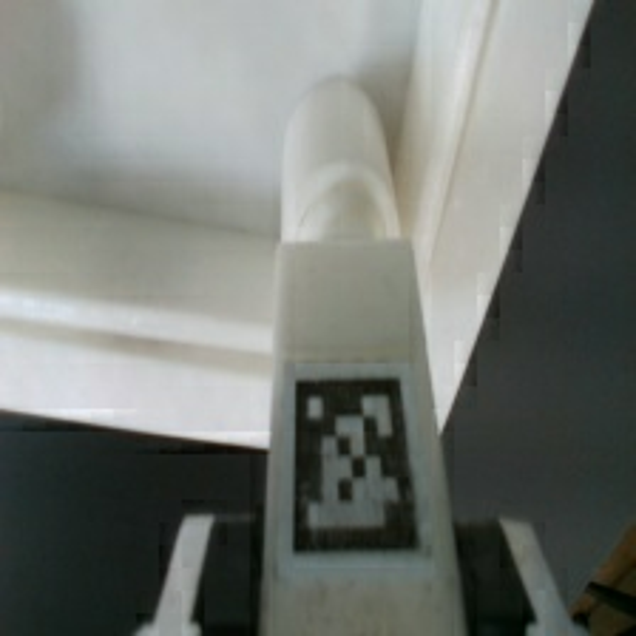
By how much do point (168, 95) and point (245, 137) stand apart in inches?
0.86

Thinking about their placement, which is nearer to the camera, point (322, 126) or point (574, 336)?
point (322, 126)

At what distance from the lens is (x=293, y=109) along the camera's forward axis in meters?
0.129

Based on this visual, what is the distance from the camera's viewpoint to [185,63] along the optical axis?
0.402 ft

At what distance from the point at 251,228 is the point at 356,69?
4.4 centimetres

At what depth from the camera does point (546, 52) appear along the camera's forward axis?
0.101m

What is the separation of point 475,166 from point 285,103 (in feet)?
0.174

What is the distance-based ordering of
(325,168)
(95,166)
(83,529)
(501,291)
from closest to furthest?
1. (325,168)
2. (95,166)
3. (501,291)
4. (83,529)

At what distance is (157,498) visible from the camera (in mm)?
198

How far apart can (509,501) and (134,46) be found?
0.622 feet

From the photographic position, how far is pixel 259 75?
12.5cm

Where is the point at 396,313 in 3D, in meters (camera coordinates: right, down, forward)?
(0.014, 0.000, 0.083)

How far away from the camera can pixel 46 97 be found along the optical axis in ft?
0.407

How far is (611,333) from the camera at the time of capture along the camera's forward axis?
0.173 meters

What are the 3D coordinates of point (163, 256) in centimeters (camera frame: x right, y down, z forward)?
(-4.7, -0.9, 13.2)

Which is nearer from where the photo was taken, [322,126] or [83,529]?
[322,126]

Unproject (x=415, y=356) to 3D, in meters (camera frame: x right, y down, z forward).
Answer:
(0.017, 0.004, 0.080)

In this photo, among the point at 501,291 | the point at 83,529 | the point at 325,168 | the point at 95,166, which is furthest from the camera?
the point at 83,529

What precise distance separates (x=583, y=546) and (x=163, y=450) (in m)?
0.209

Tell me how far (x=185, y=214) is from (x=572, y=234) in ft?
0.421

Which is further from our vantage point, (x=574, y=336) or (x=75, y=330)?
(x=574, y=336)

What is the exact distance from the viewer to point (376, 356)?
0.080 m

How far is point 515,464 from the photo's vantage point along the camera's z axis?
0.662 ft
